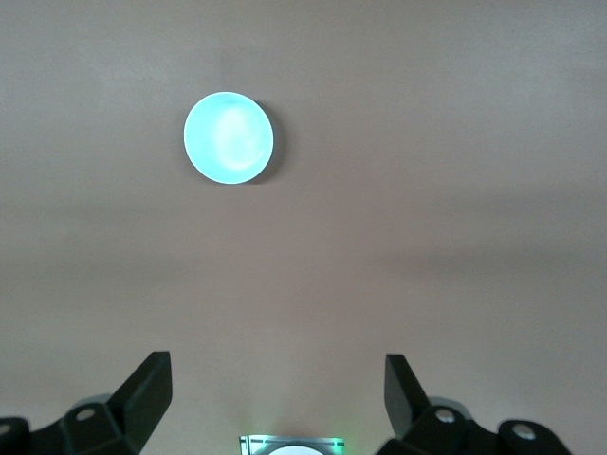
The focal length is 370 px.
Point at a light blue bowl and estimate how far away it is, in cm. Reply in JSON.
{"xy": [229, 137], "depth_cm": 52.6}
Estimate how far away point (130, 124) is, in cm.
53.0
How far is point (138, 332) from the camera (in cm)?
63.1
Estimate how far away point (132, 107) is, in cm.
52.2
